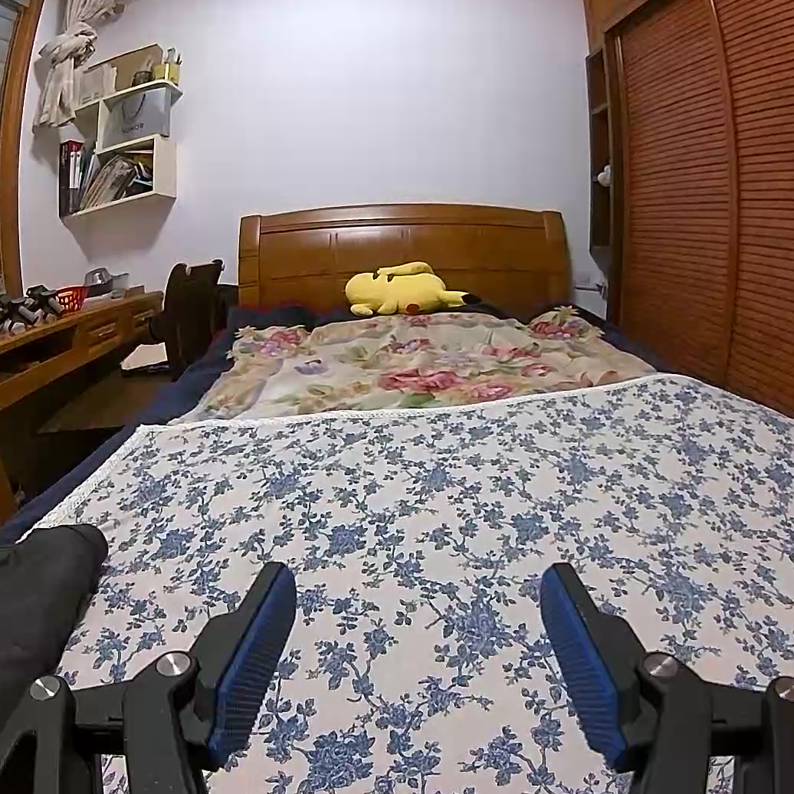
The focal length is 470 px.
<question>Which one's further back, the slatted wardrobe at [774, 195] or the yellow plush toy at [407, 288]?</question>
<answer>The yellow plush toy, by depth.</answer>
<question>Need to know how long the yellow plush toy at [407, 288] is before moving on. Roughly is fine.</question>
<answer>About 38 cm.</answer>
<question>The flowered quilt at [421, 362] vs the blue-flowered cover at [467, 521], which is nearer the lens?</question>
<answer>The blue-flowered cover is closer.</answer>
